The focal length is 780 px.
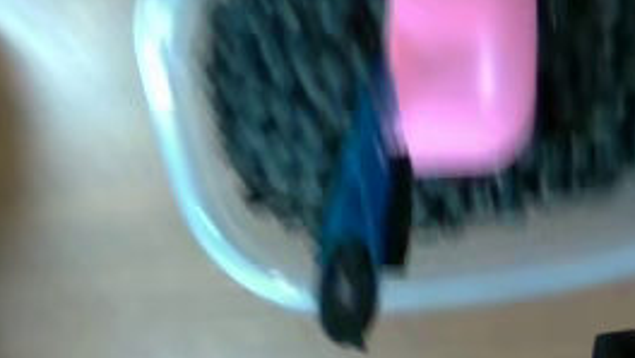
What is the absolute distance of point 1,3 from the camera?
1.039 ft

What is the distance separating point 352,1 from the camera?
0.220 m

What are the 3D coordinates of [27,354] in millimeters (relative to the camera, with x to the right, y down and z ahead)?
(-133, 80, 362)

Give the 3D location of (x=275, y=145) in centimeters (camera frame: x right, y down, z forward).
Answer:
(-1.3, -1.0, 23.3)

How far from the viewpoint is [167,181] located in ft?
1.044

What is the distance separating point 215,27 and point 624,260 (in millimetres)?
131

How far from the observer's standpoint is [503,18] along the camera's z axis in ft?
0.622

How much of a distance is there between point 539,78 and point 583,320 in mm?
101

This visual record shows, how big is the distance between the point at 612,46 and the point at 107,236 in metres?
0.214

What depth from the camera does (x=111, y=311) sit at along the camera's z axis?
34.3 cm

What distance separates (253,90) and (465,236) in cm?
7.6

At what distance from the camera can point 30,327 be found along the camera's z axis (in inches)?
14.08

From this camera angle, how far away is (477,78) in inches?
7.53

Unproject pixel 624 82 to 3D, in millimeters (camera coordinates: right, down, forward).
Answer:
(87, -28, 225)

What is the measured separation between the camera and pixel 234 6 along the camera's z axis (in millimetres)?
231

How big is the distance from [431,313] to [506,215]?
0.269 ft

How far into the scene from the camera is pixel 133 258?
1.093 ft
